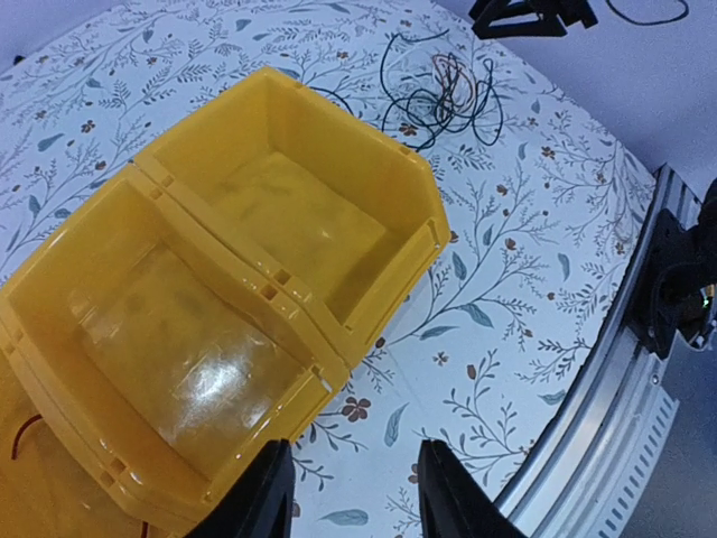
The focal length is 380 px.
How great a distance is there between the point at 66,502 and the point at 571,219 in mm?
485

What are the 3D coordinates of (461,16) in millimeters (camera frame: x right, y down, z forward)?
(157, -366, 470)

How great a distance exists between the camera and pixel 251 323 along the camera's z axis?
0.24 meters

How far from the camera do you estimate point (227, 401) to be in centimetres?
22.3

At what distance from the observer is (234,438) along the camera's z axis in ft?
0.70

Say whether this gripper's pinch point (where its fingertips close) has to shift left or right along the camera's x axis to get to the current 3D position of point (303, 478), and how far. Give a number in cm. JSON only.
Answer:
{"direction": "left", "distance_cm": 3.3}

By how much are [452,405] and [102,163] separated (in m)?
0.35

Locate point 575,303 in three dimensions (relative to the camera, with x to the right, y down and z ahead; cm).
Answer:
(19.4, 3.5, 29.7)

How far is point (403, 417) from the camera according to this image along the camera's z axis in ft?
0.79

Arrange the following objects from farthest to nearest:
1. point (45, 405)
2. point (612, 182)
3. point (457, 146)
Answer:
point (612, 182) → point (457, 146) → point (45, 405)

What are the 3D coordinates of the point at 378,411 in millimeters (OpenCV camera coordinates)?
(15, 97, 239)

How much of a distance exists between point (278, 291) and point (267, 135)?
0.547 ft

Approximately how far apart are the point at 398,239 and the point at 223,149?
0.15 meters

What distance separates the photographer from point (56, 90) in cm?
30.8

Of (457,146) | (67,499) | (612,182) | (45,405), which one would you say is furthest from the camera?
(612,182)

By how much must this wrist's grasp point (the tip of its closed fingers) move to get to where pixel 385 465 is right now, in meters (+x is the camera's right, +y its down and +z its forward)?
(0.020, 0.079, 0.130)

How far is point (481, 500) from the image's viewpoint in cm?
6.3

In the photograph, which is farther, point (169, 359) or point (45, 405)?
point (169, 359)

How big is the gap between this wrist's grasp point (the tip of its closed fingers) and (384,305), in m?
0.14

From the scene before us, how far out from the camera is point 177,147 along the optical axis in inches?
8.52

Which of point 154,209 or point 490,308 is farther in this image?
point 490,308

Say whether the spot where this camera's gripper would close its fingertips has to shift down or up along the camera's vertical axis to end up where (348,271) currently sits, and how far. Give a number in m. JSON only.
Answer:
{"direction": "up", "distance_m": 0.046}

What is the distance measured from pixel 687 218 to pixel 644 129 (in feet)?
0.47

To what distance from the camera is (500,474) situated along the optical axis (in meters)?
0.23

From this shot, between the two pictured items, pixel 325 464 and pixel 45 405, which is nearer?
pixel 45 405

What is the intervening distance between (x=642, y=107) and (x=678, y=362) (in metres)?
0.35

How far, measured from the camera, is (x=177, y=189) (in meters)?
0.19
